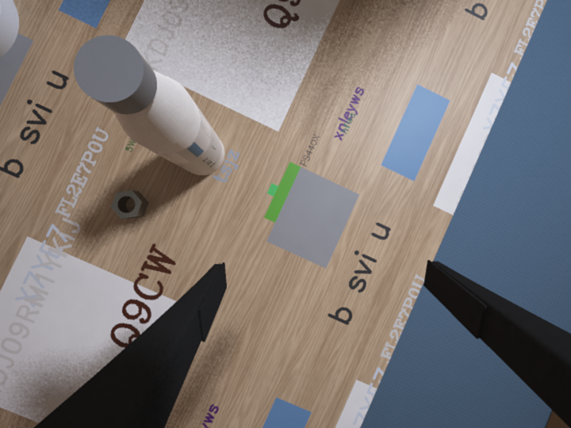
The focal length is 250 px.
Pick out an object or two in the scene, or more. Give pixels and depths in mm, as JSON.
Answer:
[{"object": "nut", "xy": [122, 201], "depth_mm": 245}, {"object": "bottle", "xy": [147, 104], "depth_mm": 122}]

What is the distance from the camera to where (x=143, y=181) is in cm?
25.3

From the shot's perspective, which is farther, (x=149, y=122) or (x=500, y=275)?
(x=500, y=275)

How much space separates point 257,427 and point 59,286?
0.247 meters

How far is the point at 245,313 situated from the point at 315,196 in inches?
5.61

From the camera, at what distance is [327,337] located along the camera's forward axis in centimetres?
26.2

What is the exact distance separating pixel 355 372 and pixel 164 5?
432mm

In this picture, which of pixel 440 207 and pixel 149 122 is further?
pixel 440 207

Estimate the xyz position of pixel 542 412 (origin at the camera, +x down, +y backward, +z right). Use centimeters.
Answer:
(73.0, -91.2, 94.3)

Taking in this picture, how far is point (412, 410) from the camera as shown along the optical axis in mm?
886

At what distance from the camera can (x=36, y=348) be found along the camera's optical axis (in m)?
0.246

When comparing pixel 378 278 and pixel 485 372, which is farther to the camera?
pixel 485 372

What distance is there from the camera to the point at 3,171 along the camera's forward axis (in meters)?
0.246

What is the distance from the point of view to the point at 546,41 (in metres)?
0.928

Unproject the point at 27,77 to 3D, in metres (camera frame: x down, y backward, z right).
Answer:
(-0.137, -0.248, -0.258)

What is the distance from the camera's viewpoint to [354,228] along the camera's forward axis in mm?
265

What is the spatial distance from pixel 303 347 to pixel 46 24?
1.381 ft

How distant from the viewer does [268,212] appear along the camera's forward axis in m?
0.260
